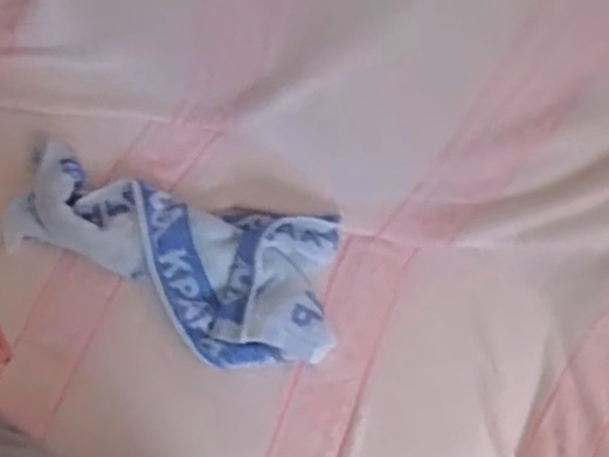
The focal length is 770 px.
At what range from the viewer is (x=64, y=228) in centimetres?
95.0

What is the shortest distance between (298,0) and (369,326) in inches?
15.07

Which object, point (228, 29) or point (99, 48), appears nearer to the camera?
point (228, 29)

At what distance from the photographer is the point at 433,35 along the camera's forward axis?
0.77 metres

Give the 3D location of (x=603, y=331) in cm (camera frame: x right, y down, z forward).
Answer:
(35.9, 12.3, 88.3)

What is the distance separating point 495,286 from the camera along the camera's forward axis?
93.8 centimetres

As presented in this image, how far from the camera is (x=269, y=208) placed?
3.231 feet

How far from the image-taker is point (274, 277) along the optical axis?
0.93m

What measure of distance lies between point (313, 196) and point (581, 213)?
0.33 m

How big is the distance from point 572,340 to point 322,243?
0.33 m

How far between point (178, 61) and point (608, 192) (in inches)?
20.91

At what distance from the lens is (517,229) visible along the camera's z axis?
2.875ft

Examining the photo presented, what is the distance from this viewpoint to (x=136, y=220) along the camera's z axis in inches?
37.88

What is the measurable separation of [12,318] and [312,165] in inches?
15.75

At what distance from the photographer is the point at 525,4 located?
69.9 centimetres

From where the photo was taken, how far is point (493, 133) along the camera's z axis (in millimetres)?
808

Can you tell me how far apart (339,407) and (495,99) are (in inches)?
15.50

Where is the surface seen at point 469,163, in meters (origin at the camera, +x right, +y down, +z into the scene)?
(0.184, -0.073, 0.848)

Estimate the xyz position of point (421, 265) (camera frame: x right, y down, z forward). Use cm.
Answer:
(14.9, 4.8, 96.3)

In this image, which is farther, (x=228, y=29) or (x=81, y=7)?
(x=81, y=7)

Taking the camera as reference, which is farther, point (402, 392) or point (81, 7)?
point (81, 7)
